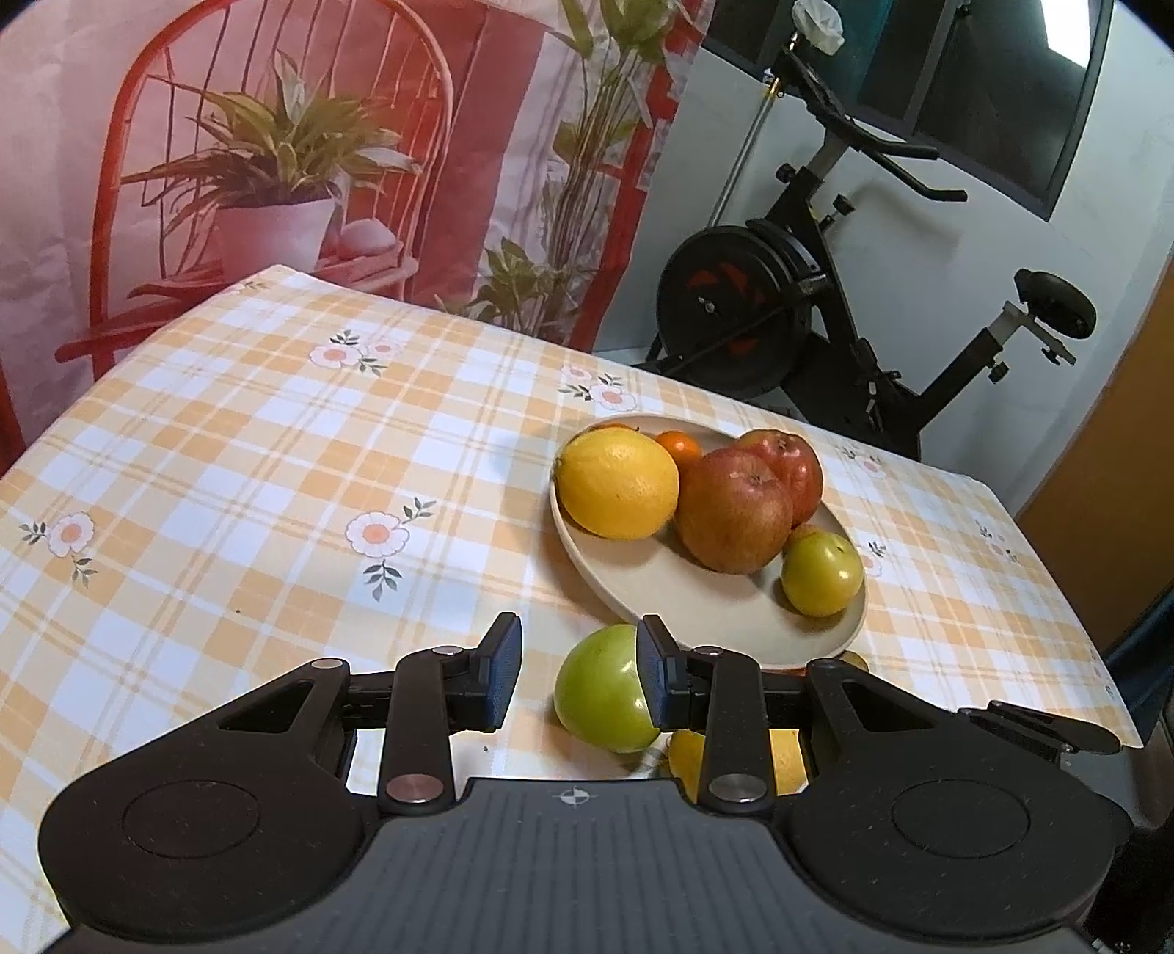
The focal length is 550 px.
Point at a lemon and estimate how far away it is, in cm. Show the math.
Position in the image: (613, 475)
Endpoints: (555, 483), (678, 483)
Size in the image = 678 - 555 = 123 px
Physical size: about 6.2 cm
Distance from the camera = focal length * physical size / size in the image = 550 * 6.2 / 123 = 27.7 cm
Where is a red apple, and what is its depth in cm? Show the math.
Position in the image: (731, 505)
Endpoints: (690, 467), (772, 558)
Size in the image = sqrt((772 - 690)^2 + (558 - 467)^2) = 122 px
Physical size: about 6.4 cm
Distance from the camera = focal length * physical size / size in the image = 550 * 6.4 / 122 = 28.9 cm
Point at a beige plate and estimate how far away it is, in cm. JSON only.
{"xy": [706, 607], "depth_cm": 27.5}
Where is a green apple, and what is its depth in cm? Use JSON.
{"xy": [601, 707], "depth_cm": 17.9}
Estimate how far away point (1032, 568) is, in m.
0.440
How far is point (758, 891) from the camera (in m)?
0.042
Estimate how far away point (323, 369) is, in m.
0.345
